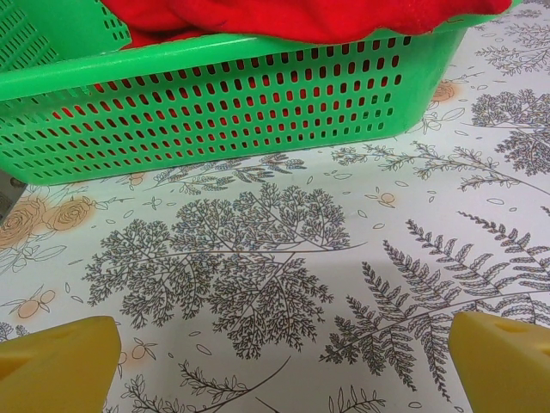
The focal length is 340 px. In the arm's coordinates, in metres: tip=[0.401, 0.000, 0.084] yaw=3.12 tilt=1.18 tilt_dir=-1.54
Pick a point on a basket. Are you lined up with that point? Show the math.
Basket: at (88, 112)
Spot straight below the gripper: (304, 388)
Offset right in the image ≈ -0.104 m
Offset up in the image ≈ 0.122 m
Image right, in the arm's axes = (cos(yaw), sin(yaw)) = (cos(3.12), sin(3.12)) = (-1.000, 0.022)
Image up, in the arm's axes = (-sin(yaw), cos(yaw)) = (-0.022, -1.000)
Move = offset right × image right + offset up × image up = -0.104 × (-1.000, 0.022) + 0.122 × (-0.022, -1.000) = (0.101, -0.124) m
Target = tip + move = (0.401, 0.000) + (0.101, -0.124) = (0.502, -0.124) m
Distance to move = √(0.101² + (-0.124)²) = 0.160 m
Lined up (within 0.02 m)? 0.160 ≥ 0.02, so no
